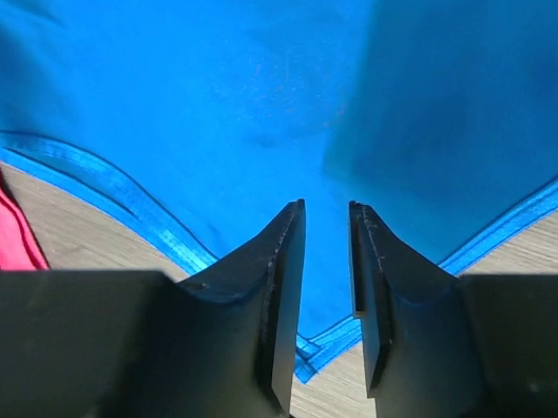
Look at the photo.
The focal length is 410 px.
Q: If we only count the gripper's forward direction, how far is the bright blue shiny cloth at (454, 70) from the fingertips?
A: 0.029 metres
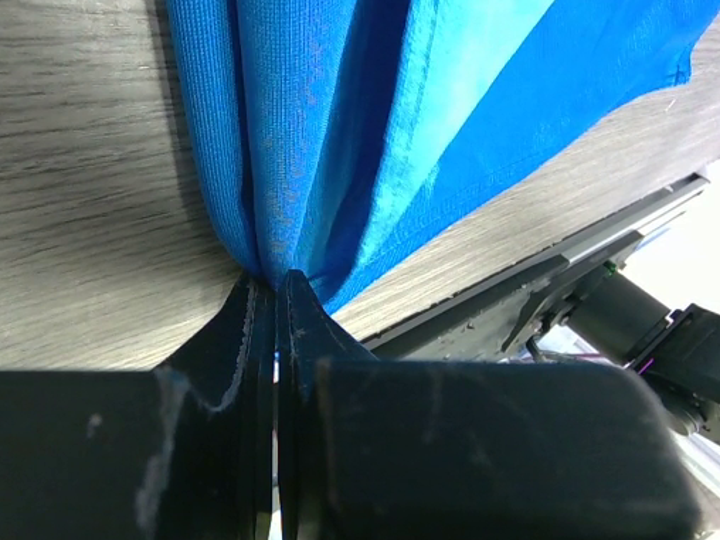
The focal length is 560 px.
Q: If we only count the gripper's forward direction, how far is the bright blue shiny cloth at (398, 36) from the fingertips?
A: 0.024 metres
